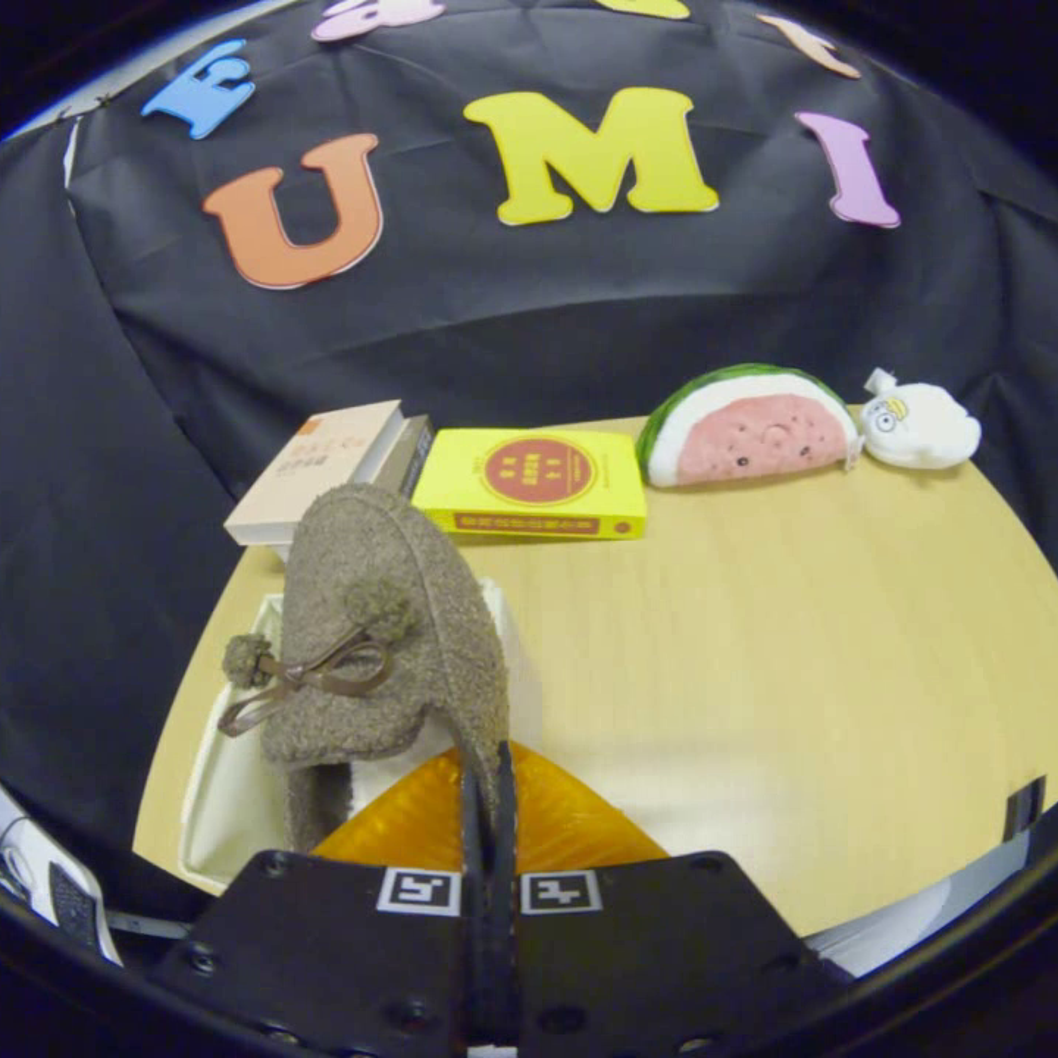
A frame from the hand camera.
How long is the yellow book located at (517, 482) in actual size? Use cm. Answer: I'd put the yellow book located at (517, 482) at 26.6 centimetres.
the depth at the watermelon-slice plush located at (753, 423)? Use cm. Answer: Roughly 49.9 centimetres.
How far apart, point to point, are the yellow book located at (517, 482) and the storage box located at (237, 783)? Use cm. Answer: roughly 45.3 centimetres
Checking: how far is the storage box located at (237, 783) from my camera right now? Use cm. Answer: It's 24.5 centimetres away.
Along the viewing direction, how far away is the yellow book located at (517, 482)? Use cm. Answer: The yellow book located at (517, 482) sits about 54.8 centimetres away.
